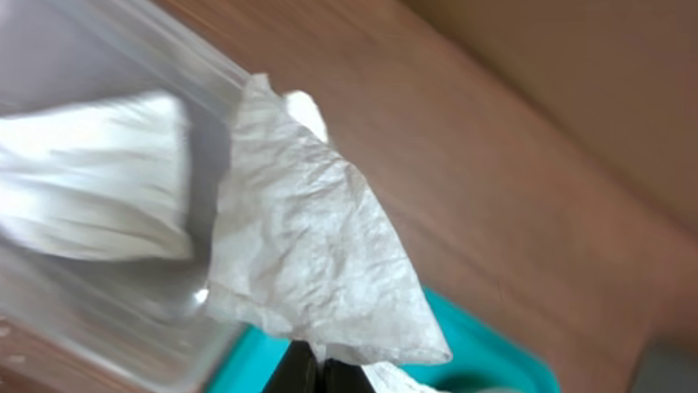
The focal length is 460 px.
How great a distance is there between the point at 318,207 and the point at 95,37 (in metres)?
0.319

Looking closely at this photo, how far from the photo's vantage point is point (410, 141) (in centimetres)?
41.9

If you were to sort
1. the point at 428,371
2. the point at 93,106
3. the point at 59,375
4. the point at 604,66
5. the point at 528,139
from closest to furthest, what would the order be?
the point at 93,106
the point at 59,375
the point at 604,66
the point at 428,371
the point at 528,139

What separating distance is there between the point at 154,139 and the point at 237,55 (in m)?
0.104

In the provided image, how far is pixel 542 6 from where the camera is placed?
1.123 feet

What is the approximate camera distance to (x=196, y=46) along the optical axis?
14.13 inches

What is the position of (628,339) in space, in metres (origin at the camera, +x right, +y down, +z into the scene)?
(0.292, 0.149, 0.489)

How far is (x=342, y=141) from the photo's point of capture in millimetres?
399

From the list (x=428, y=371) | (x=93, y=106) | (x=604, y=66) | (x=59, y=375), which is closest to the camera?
(x=93, y=106)

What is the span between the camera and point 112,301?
0.333 meters

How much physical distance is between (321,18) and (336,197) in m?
0.326

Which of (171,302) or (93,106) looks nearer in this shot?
(93,106)

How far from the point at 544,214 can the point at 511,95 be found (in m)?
0.122

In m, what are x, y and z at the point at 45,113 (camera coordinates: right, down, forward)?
(-0.203, -0.055, 0.289)

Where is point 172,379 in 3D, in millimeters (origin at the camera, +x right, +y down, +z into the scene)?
(-139, 145, 349)

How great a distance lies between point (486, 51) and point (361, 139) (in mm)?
142

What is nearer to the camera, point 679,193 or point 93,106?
point 93,106

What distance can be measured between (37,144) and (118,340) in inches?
6.17

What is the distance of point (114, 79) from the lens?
1.105 ft

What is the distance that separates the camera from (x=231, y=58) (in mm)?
371

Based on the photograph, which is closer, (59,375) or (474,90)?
(59,375)

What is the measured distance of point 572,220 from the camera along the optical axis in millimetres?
472

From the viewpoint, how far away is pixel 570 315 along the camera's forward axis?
1.532 ft
